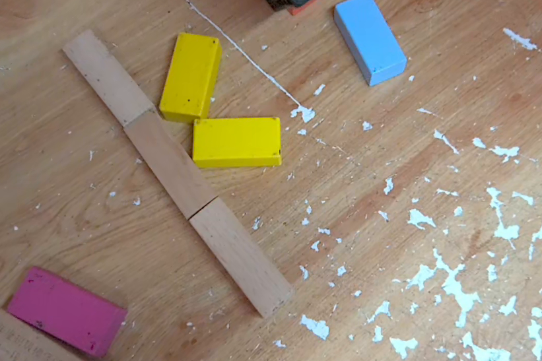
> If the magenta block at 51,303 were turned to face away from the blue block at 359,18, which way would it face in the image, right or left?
left
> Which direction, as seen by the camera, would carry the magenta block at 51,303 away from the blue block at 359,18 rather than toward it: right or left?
left
